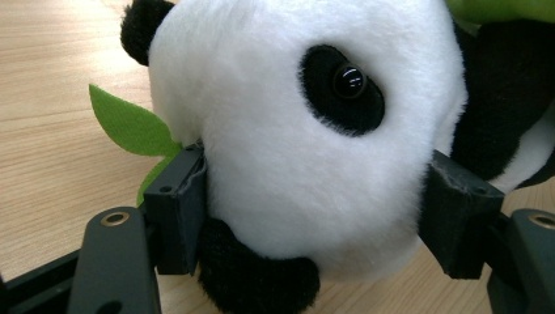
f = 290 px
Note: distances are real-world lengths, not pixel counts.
The Euclidean distance from point column 139, row 102 to point column 454, row 182 measures 168 millimetres.
Seen from the camera, of point column 360, row 172 and point column 32, row 168 the further one is point column 32, row 168.
Of point column 454, row 182 and point column 426, row 268, the one in front from the camera's view is point column 454, row 182.
